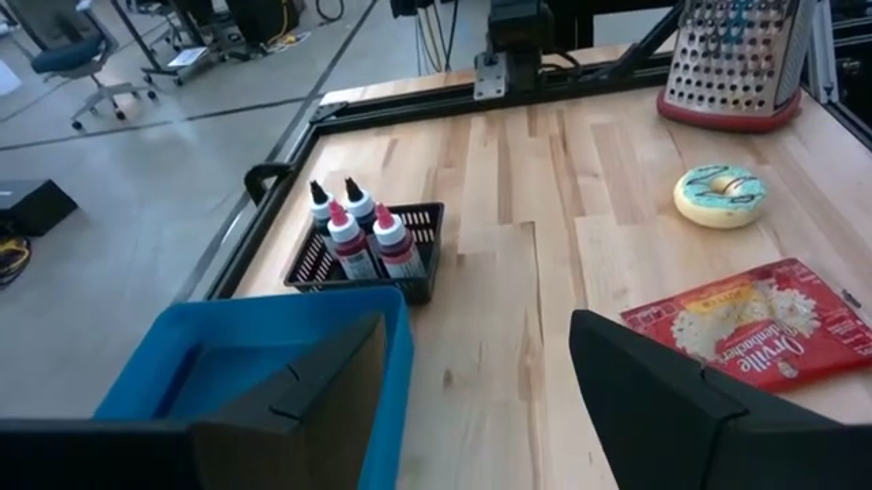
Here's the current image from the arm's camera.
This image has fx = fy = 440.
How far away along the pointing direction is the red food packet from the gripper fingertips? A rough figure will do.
21 centimetres
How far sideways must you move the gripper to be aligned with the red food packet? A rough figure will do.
Right 25 centimetres
